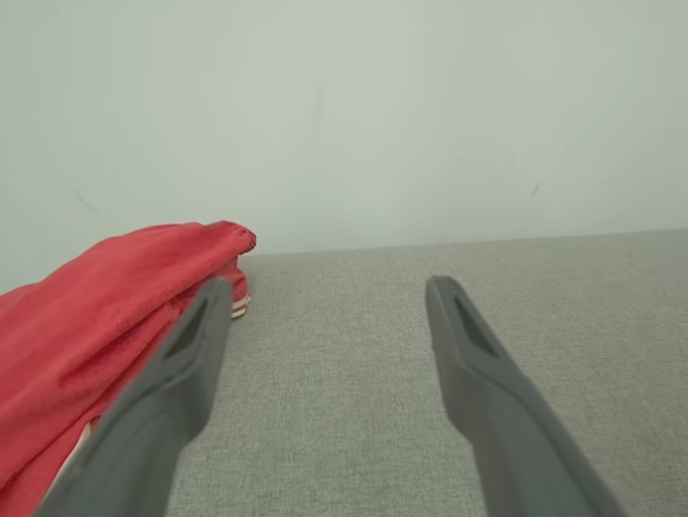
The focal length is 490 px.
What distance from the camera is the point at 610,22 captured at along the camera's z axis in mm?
564

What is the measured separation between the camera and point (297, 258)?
1.579 feet

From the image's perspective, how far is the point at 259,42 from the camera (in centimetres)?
57.0

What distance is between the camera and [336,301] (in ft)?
1.30

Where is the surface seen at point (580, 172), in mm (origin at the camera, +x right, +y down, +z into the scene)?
(307, -111, 637)

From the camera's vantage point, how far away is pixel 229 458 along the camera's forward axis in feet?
0.84

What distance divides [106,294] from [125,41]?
0.43m

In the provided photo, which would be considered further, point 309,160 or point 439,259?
point 309,160

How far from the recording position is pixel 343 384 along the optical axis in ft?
0.99

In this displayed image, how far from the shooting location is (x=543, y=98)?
0.60m

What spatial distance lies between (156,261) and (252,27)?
1.219 ft

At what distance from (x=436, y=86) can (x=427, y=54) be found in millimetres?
38

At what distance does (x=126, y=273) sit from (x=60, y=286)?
1.58 inches

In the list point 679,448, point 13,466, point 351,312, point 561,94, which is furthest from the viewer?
point 561,94

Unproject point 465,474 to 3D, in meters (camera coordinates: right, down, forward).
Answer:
(0.061, 0.108, 0.238)

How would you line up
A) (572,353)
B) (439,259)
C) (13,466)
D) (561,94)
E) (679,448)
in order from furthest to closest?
(561,94), (439,259), (572,353), (679,448), (13,466)

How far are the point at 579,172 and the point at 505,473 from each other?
65.0 cm

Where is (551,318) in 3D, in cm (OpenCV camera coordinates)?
(14.8, 4.3, 34.5)

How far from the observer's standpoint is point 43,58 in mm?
574

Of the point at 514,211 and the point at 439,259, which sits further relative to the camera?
the point at 514,211

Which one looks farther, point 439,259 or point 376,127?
point 376,127

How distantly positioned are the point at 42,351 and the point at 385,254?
312 millimetres

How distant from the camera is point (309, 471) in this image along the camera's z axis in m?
0.24
